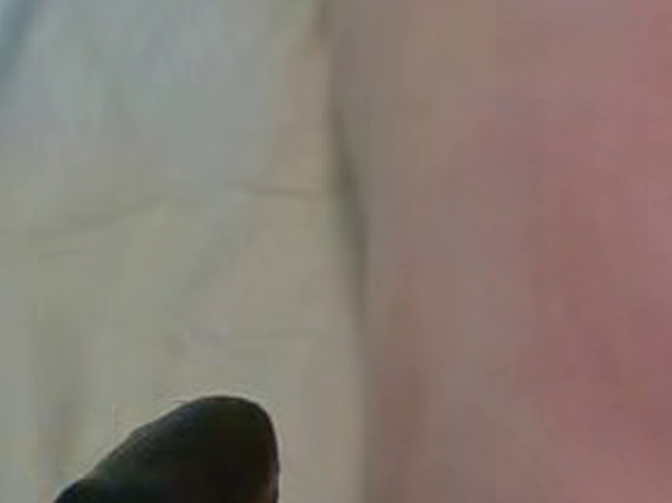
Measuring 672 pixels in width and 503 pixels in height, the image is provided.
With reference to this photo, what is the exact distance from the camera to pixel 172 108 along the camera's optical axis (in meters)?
0.26

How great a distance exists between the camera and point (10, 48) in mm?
271

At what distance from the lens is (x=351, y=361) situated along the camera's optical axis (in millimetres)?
219

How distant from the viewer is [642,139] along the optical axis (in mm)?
98

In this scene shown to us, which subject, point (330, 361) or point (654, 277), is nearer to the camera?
point (654, 277)

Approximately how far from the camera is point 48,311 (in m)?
0.22

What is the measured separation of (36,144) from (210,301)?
2.42 inches

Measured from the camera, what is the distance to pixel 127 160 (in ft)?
0.82

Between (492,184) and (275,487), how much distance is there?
0.04 meters

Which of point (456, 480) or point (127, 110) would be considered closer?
point (456, 480)

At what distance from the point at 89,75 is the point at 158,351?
0.09 metres

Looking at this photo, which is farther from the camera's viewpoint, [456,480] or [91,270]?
[91,270]

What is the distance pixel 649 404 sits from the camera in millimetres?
84

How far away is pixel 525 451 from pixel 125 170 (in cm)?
17.9

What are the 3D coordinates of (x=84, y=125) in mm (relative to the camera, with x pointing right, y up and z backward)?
(-60, 30, -257)

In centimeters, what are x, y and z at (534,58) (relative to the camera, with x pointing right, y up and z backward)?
(2.2, 2.1, -10.8)

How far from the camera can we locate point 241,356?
0.22m

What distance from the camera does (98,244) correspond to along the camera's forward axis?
236 mm

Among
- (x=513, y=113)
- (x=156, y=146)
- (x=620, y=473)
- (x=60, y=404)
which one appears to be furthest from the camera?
(x=156, y=146)

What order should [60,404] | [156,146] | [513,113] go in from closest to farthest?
[513,113] < [60,404] < [156,146]

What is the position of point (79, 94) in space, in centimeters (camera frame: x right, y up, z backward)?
(-6.2, 3.8, -26.4)

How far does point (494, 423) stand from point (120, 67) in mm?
202
